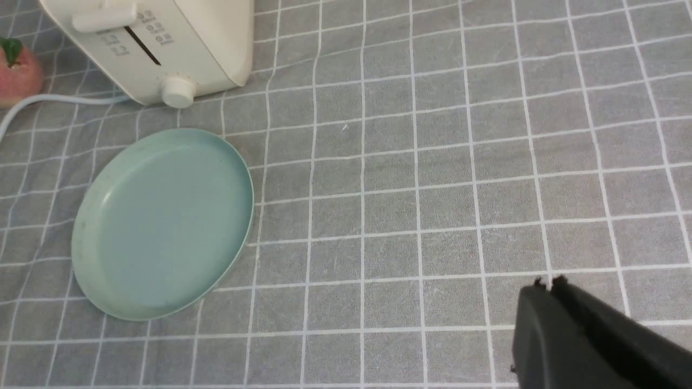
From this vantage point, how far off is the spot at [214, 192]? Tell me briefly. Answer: The range from the camera to the spot at [214, 192] is 47.6 centimetres.
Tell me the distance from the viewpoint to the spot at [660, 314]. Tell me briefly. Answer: The z-distance from the camera to the spot at [660, 314] is 34.4 centimetres.
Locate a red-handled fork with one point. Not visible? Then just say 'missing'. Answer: missing
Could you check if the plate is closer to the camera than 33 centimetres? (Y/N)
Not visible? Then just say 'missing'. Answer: N.
